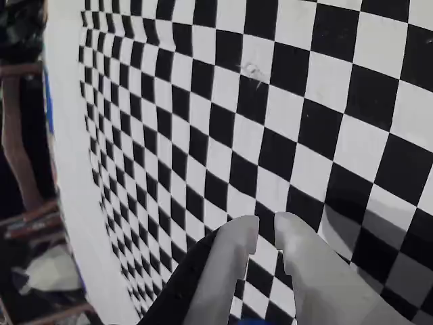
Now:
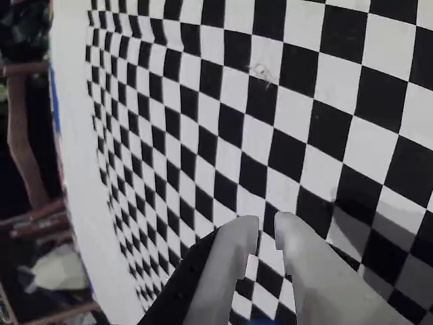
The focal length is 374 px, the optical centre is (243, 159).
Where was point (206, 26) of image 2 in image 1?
[198, 26]
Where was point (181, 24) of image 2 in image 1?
[173, 23]
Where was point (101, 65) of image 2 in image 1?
[94, 65]
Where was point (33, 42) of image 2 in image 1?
[27, 43]
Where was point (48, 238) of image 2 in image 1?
[41, 239]
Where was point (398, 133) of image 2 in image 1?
[388, 131]
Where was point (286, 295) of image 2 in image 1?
[277, 294]
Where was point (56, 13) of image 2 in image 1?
[50, 14]
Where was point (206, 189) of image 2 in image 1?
[197, 188]
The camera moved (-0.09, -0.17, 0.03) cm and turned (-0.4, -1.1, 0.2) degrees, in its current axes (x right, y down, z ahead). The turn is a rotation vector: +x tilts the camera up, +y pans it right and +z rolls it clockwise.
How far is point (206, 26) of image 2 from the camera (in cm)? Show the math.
In image 1: (198, 26)
Lens distortion: too large to triangulate
Depth by eye ≈ 18.9 cm
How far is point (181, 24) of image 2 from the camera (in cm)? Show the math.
In image 1: (173, 23)
Lens distortion: too large to triangulate
Depth by eye ≈ 20.6 cm
